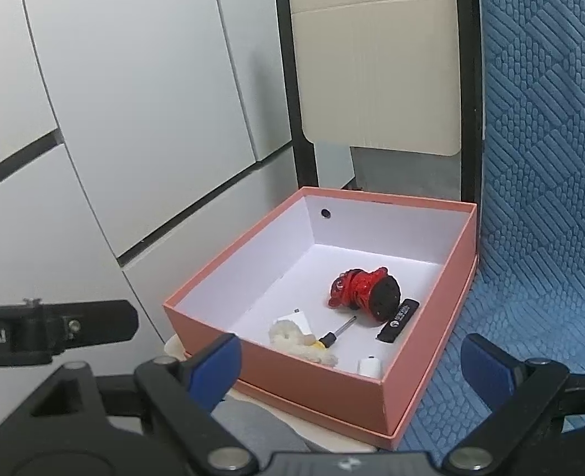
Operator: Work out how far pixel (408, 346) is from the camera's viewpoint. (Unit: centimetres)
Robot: around 37 cm
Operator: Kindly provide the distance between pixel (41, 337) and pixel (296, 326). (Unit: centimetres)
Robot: around 42 cm
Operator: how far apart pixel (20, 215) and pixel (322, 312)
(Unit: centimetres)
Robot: around 48 cm
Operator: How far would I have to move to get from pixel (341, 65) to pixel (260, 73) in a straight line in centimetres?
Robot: around 25 cm
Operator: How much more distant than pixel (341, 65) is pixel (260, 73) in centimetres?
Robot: around 19 cm
